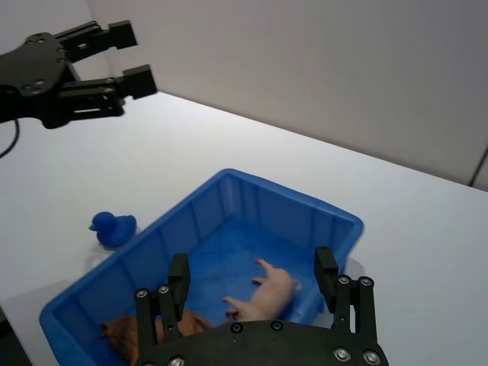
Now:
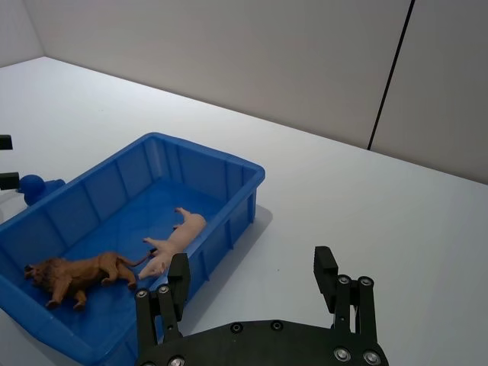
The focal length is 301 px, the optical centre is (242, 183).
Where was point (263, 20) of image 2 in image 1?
[347, 39]
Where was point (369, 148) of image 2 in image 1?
[471, 184]
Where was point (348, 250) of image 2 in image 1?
[471, 327]
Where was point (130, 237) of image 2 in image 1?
[205, 288]
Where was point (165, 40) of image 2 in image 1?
[233, 61]
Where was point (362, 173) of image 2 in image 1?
[470, 218]
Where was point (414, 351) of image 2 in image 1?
out of view
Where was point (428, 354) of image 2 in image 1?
out of view
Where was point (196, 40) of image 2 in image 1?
[267, 61]
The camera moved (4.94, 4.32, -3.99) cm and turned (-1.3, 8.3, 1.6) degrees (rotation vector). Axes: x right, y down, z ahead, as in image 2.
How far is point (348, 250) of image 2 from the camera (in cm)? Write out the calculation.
Same point in image 1: (471, 327)
Lens distortion: small
Corrected for the turn = (471, 327) rotated by (1.3, -8.3, -1.6) degrees = (410, 301)
Shift in x = 410 - 348 = 62 px
Pixels from centre = 410 - 242 = 168 px
Depth = (focal length × move right - pixels from centre × move ahead) / shift = (301 × 4.94 - 168 × (-3.99)) / 62 = (1486.94 - (-670.32)) / 62 = 2157.26 / 62 = 34.8 cm
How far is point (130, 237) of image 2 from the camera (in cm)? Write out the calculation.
Same point in image 1: (205, 288)
Lens distortion: small
Corrected for the turn = (205, 288) rotated by (1.3, -8.3, -1.6) degrees = (163, 285)
Shift in y = 285 - 237 = 48 px
Pixels from centre = 285 - 183 = 102 px
Depth = (focal length × move down - pixels from centre × move ahead) / shift = (301 × 4.32 - 102 × (-3.99)) / 48 = (1300.32 - (-406.98)) / 48 = 1707.3 / 48 = 35.6 cm
